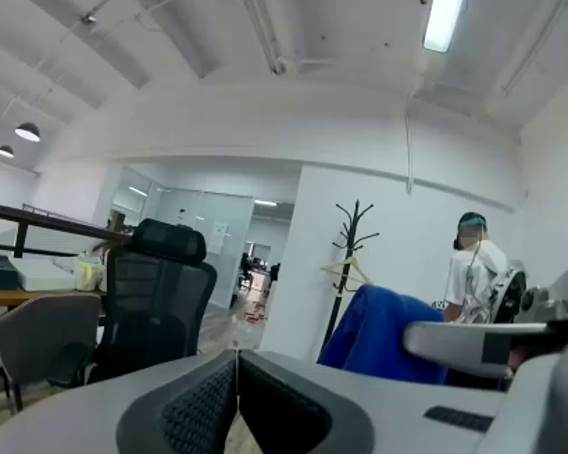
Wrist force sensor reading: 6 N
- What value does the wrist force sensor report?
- The wrist force sensor reports 6 N.
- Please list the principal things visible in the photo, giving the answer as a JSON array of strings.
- ["office chairs", "coat rack", "clothes hanger", "blue cloth", "person", "table", "glass partition", "ceiling lights", "gripper"]
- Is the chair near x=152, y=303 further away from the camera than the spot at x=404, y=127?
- No
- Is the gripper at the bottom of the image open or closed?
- The gripper appears to be closed or very nearly so, with its two fingers meeting at their tips.
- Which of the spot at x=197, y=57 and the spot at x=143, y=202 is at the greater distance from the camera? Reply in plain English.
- The spot at x=143, y=202, it's more distant.
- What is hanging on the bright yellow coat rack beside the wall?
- The coat rack is black, not yellow; a clothes hanger is on it.
